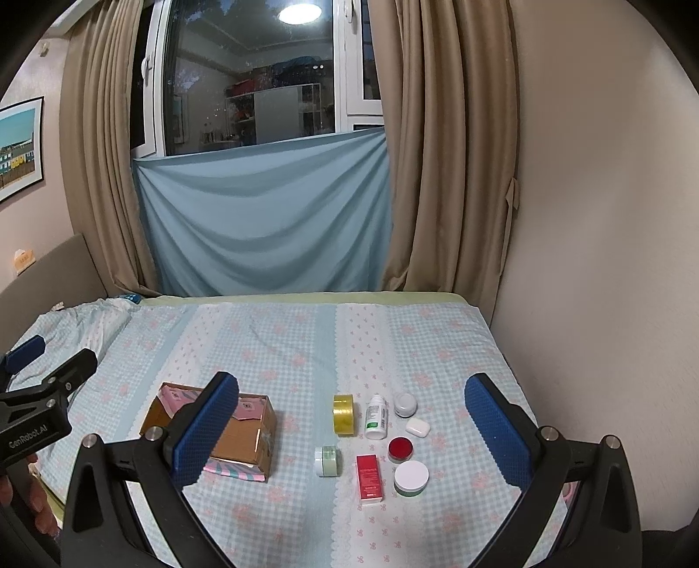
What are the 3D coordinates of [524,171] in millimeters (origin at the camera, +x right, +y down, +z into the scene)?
(597, -425, 710)

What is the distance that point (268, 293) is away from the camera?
1.25 metres

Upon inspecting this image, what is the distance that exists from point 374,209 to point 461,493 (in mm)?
1021

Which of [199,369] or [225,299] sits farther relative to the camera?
[225,299]

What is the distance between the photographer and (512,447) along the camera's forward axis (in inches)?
2.52

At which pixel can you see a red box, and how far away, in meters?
[370, 479], 0.396 meters

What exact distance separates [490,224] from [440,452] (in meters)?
0.77

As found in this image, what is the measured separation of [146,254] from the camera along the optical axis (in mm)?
1074

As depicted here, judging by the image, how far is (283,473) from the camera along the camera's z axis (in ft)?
1.50

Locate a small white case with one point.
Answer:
(418, 427)

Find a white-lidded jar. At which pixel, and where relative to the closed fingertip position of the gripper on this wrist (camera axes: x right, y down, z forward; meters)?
(411, 479), offset (0.113, 0.305, 0.277)

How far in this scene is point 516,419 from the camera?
6.9 cm

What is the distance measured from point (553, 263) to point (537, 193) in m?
0.24

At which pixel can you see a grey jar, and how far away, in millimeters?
(405,404), 562 millimeters

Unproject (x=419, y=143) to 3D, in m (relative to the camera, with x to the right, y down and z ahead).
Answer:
(0.219, -0.475, 0.733)

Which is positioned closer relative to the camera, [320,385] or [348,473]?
[348,473]

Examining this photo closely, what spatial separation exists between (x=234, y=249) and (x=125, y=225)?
606 mm

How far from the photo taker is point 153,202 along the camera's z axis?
3.210 ft

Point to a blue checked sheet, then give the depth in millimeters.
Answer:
(284,350), 770 millimeters

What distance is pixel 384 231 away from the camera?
1122 mm

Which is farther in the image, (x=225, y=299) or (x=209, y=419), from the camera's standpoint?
(x=225, y=299)

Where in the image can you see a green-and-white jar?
(328, 461)

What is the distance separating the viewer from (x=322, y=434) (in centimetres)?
54.2
